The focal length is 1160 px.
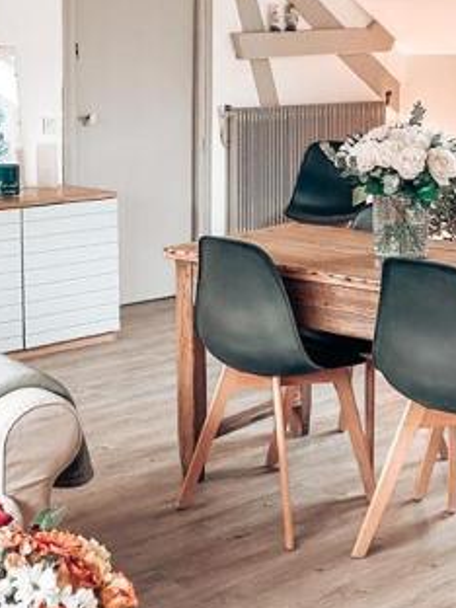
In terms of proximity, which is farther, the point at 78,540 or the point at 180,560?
the point at 180,560

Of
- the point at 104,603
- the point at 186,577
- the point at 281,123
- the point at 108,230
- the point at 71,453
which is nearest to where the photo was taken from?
the point at 104,603

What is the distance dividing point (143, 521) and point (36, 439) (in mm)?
1074

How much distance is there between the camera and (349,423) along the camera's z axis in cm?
375

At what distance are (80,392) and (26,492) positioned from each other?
90.5 inches

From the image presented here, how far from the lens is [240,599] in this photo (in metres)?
3.25

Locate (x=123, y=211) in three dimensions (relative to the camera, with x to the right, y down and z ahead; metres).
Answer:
(-0.59, -0.52, 6.47)

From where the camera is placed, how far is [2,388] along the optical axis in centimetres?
281

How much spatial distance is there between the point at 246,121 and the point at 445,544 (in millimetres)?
3838

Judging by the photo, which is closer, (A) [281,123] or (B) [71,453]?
(B) [71,453]

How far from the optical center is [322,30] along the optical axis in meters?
7.29

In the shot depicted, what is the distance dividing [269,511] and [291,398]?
72cm

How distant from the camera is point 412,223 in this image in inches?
146

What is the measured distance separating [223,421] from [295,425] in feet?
1.46

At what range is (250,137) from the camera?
22.9 feet

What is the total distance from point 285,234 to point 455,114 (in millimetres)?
3769

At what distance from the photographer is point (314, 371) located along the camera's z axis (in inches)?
143

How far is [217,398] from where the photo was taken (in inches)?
150

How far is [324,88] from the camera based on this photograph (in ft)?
24.5

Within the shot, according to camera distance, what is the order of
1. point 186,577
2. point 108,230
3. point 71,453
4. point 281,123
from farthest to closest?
point 281,123, point 108,230, point 186,577, point 71,453

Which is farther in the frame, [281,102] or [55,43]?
[281,102]

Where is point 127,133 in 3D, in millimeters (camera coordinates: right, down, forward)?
(-564, -959, 6429)

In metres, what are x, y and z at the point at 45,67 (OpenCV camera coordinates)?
(-0.95, -1.24, 5.93)
